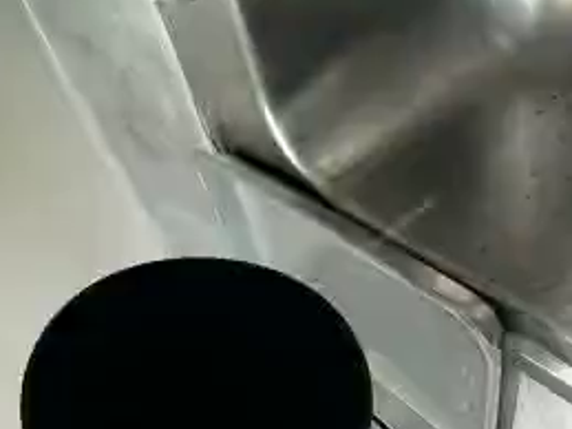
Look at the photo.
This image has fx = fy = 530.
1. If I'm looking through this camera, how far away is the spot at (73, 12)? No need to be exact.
434mm
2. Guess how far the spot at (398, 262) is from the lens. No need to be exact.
334mm
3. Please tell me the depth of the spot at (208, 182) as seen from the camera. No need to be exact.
516mm
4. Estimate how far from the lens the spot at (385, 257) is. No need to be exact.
338mm
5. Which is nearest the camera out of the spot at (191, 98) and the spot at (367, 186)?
The spot at (367, 186)
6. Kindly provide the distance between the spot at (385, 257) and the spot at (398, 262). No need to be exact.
8mm
